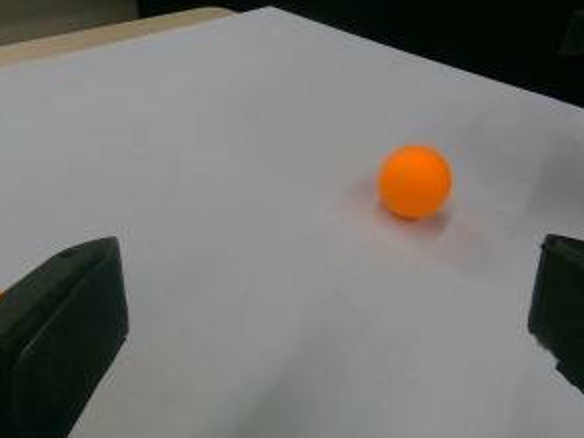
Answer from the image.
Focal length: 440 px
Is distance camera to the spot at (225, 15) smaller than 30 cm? No
